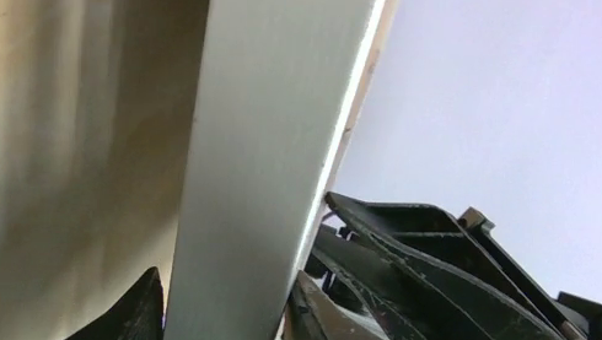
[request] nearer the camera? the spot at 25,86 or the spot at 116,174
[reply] The spot at 25,86.
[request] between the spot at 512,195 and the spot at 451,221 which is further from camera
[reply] The spot at 512,195.
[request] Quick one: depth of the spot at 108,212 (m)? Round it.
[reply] Roughly 0.14 m.
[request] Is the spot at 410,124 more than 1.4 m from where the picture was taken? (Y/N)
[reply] N.
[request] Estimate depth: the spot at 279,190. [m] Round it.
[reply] Roughly 0.10 m.
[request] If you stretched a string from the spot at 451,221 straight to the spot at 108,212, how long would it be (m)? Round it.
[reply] Roughly 0.21 m.
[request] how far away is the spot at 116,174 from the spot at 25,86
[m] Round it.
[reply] Roughly 0.05 m.
